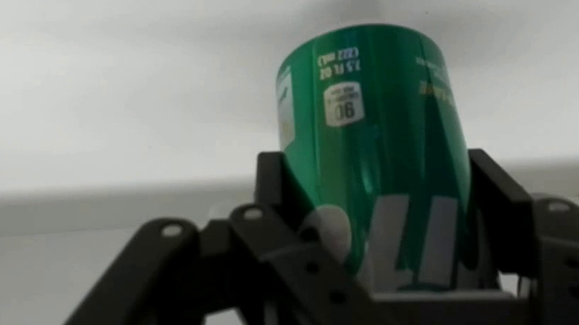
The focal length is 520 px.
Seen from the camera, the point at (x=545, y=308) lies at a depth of 3.4 inches.
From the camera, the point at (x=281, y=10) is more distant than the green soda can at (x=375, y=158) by 3.6 inches.
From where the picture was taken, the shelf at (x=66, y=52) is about 9.2 inches away.
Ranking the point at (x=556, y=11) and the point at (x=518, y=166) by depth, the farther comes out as the point at (x=518, y=166).
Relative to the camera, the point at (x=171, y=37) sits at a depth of 9.1 inches.
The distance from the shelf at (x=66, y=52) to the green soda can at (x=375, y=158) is 6.6 inches.
